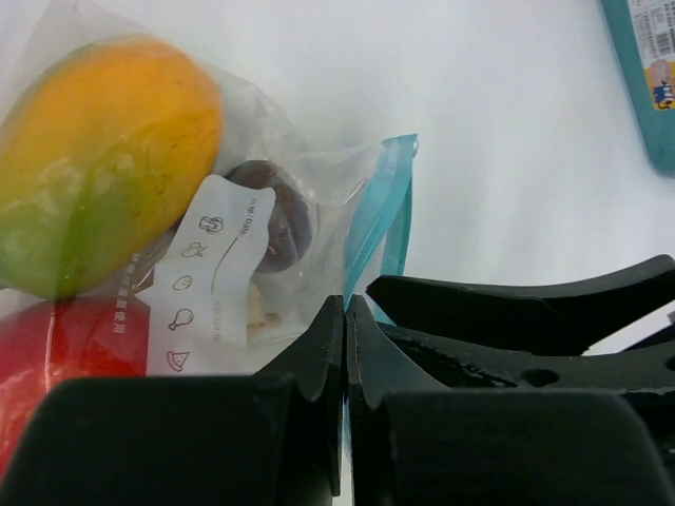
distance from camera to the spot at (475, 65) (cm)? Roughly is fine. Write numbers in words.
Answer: Thirty centimetres.
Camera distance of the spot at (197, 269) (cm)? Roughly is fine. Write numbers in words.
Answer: Sixteen centimetres.
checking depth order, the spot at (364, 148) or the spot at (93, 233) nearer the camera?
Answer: The spot at (93, 233).
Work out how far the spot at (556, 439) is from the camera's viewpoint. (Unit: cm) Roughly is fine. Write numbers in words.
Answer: Three centimetres.
